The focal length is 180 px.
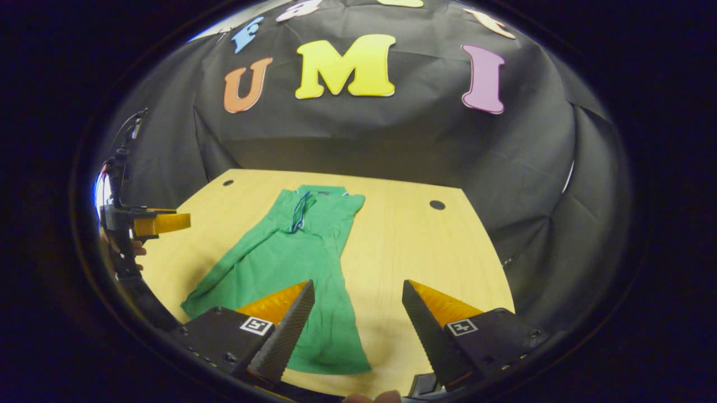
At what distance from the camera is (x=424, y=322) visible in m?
0.09

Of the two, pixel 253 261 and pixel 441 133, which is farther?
pixel 441 133

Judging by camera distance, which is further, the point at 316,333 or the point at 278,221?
the point at 278,221

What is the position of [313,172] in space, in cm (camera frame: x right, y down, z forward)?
(-19.3, -15.9, 72.0)

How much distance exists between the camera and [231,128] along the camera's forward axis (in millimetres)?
595

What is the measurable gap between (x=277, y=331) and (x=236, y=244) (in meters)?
0.37

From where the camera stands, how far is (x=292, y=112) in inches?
21.18

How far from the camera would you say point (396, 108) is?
0.47 metres

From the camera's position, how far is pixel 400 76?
1.310 ft

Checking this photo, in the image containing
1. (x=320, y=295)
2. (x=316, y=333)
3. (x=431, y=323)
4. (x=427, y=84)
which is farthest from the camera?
(x=427, y=84)

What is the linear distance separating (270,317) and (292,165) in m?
0.72

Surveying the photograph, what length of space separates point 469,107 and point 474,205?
1.393ft

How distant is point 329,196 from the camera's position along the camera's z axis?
1.827 feet

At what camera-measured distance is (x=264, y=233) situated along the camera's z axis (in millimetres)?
392

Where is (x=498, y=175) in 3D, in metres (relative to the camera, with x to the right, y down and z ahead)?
(0.513, -0.129, 0.508)

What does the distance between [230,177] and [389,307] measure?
0.87m

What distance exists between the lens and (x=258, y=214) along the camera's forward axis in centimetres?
46.5

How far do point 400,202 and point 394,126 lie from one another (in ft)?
0.91

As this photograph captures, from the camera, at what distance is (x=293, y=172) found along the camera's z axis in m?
0.73

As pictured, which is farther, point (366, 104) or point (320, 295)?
point (366, 104)

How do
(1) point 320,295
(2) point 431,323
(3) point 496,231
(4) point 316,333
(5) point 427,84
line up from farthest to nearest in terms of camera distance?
(3) point 496,231, (5) point 427,84, (1) point 320,295, (4) point 316,333, (2) point 431,323

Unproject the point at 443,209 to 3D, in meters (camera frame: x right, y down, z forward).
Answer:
(0.269, 0.010, 0.532)

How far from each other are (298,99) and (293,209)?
0.44m
